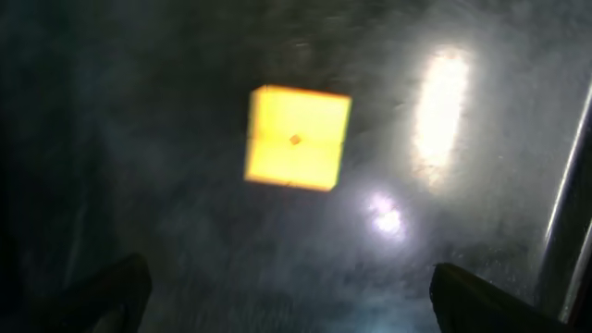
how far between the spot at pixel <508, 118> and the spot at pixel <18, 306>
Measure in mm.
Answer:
444 mm
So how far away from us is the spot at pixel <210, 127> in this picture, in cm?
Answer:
22.6 cm
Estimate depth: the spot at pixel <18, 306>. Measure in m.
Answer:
0.287 m
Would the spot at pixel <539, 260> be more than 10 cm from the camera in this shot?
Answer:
Yep
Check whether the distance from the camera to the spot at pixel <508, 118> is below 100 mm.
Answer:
Nope
